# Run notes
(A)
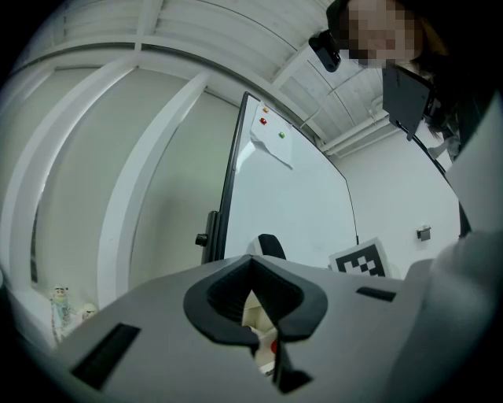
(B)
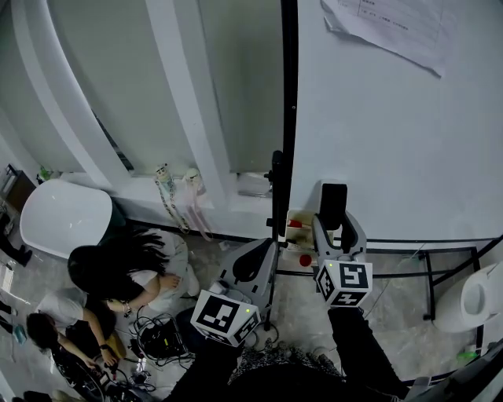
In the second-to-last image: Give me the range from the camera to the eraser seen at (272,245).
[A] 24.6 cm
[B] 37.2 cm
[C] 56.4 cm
A

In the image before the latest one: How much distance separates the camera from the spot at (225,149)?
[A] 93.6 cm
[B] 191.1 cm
A

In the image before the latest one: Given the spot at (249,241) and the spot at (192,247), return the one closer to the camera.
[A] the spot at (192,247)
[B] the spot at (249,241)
B

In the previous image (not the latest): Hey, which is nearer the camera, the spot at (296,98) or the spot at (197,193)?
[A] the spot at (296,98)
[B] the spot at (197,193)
B

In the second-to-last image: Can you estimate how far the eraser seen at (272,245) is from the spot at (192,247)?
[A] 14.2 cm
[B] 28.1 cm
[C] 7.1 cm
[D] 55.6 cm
D

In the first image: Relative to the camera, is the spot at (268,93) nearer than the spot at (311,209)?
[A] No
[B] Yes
A

